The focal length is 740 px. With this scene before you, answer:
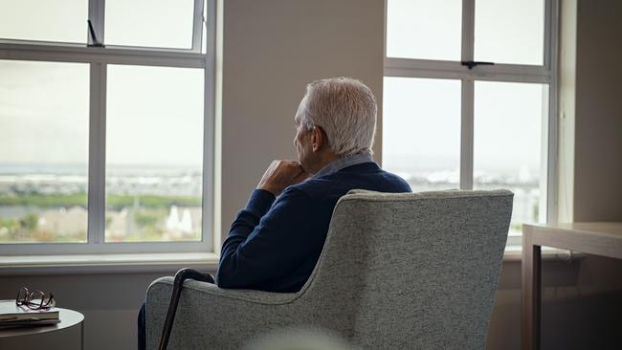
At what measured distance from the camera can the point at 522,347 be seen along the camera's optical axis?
3.45 meters

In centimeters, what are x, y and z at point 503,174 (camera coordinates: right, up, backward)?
(106, 0, -404)

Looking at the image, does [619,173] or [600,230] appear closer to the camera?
[600,230]

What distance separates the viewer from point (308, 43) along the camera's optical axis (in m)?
3.44

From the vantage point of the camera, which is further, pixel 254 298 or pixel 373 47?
pixel 373 47

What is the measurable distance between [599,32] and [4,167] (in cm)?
306

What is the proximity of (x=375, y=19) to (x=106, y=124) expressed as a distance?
4.48 ft

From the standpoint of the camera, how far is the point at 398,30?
3863mm

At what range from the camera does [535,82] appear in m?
4.05

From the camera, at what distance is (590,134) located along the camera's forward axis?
3.87 m

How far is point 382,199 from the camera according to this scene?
1.71 m

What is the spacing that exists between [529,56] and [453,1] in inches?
21.3

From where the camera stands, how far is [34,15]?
3395mm

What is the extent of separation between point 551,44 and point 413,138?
96 centimetres

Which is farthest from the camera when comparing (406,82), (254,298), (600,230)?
(406,82)

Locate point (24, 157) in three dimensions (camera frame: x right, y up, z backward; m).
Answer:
(-1.31, 0.08, -3.37)

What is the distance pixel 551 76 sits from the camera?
4055 millimetres

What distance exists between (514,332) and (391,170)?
1.04 metres

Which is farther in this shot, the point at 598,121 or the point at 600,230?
the point at 598,121

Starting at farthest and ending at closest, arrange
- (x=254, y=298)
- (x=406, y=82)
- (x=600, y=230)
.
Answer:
1. (x=406, y=82)
2. (x=600, y=230)
3. (x=254, y=298)

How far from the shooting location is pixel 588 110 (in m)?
3.88

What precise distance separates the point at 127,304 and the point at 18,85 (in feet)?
3.67

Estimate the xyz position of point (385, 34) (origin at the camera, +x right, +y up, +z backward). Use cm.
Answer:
(38, 73, -382)
